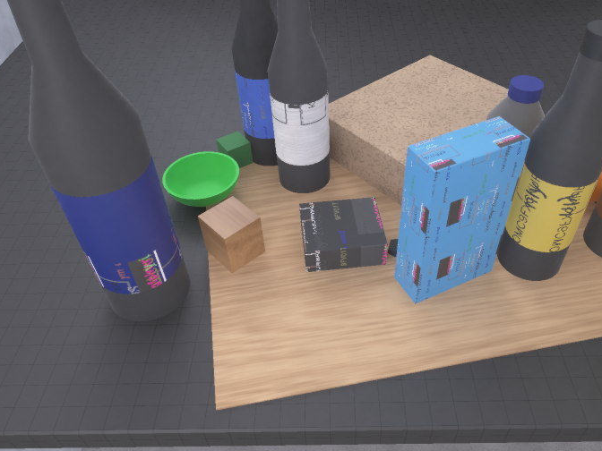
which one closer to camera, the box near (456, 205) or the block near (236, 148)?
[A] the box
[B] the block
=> [A] the box
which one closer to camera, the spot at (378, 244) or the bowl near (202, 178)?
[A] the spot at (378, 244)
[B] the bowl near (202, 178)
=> [A] the spot at (378, 244)
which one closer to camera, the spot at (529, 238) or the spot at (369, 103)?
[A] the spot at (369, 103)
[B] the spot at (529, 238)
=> [B] the spot at (529, 238)
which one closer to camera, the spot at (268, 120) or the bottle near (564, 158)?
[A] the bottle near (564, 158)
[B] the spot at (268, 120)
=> [A] the bottle near (564, 158)
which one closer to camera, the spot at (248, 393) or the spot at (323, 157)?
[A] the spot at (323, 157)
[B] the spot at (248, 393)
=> [B] the spot at (248, 393)
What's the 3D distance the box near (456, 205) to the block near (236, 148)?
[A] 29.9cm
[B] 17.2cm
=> [A] 29.9cm
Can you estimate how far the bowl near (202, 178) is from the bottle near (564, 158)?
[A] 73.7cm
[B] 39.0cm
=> [B] 39.0cm
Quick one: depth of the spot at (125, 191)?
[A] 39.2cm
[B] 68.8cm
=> [A] 39.2cm
